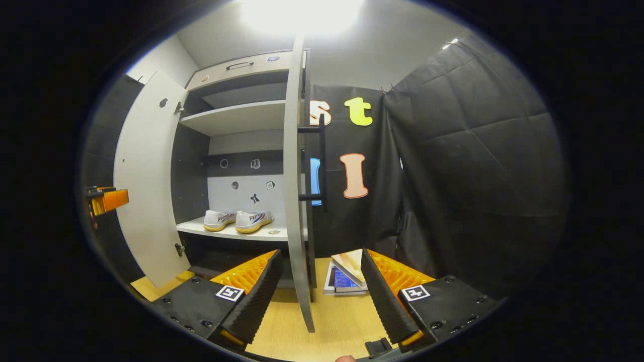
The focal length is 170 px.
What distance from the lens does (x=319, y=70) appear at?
0.956 meters

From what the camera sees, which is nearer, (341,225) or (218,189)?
(218,189)

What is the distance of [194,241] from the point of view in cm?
53.2

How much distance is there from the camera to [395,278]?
0.296 ft

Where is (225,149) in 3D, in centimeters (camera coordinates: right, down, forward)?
(-40.8, -24.1, 63.4)

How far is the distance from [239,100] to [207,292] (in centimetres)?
76.6

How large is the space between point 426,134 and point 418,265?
33.77 inches

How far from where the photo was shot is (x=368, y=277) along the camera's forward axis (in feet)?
0.385

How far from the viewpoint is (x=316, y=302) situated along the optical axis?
1.852 ft

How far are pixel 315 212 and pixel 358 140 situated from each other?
583 mm

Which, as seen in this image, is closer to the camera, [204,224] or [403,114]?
[204,224]

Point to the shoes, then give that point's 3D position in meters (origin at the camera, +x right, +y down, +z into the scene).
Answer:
(219, 219), at (-0.303, 0.083, 0.445)

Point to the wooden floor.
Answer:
[282, 322]

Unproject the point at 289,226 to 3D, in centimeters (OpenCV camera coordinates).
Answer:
(-3.2, 4.0, 19.2)

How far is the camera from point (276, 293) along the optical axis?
59.7cm

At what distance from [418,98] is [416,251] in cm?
102.0

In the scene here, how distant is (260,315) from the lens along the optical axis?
76 mm

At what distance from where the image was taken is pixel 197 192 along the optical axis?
0.579 m
